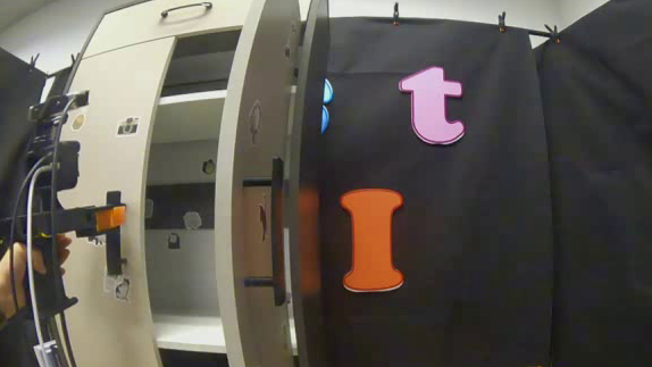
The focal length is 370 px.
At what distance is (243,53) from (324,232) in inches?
30.48

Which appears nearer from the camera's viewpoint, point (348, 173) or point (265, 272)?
point (265, 272)

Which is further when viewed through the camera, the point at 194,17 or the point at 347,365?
the point at 347,365

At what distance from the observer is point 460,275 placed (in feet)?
3.16

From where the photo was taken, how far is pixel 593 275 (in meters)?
0.76

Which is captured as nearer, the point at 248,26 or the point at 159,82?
the point at 248,26

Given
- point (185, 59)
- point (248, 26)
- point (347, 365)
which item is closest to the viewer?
point (248, 26)

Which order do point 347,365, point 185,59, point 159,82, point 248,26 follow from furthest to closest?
point 347,365 > point 185,59 > point 159,82 > point 248,26

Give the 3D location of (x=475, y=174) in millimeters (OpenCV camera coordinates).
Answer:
(442, -38, 1019)

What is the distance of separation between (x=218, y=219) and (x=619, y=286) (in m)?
0.94

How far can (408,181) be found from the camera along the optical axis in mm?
1042

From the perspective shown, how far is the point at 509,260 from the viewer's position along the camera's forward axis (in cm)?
94.1

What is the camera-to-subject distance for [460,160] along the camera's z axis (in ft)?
3.39

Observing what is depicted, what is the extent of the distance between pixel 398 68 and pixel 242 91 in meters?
0.92

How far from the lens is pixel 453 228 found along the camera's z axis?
0.99 meters

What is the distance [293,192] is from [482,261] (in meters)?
0.69

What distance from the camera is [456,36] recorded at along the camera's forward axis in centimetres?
114.0

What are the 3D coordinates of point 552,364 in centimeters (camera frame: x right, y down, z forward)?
(68.3, 64.1, 83.5)

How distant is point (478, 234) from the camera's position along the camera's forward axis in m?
0.98

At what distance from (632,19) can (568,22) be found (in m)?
1.24

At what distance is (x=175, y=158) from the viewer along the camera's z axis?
3.027ft

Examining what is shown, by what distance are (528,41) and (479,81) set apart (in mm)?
308

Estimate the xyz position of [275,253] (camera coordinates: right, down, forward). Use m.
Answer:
(-0.048, 0.071, 0.325)
